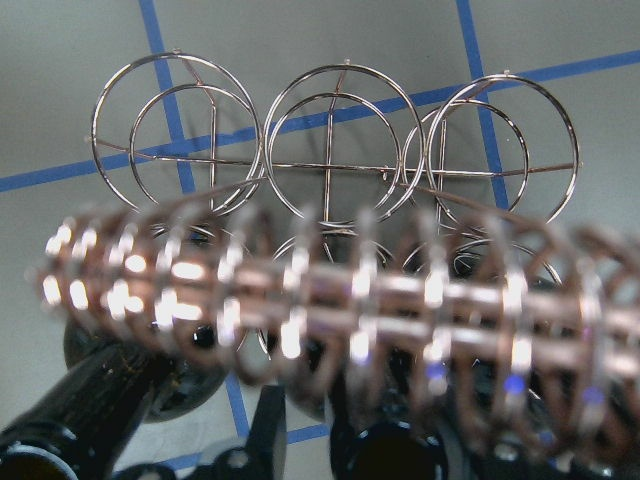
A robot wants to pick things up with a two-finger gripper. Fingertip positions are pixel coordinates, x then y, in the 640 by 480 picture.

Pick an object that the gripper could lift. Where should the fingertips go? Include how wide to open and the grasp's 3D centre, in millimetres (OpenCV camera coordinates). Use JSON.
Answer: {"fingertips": [[389, 132], [429, 210]], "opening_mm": 65, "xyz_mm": [62, -48, 340]}

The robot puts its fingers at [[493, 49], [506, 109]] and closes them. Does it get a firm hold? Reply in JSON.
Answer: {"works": true}

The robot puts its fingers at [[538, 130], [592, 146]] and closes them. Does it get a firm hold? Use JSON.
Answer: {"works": true}

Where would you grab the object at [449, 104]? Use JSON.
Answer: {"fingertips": [[521, 105], [537, 70]]}

